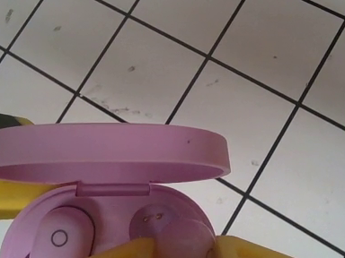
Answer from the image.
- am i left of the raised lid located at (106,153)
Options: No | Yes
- No
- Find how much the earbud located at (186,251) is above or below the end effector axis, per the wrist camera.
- up 0.8 centimeters
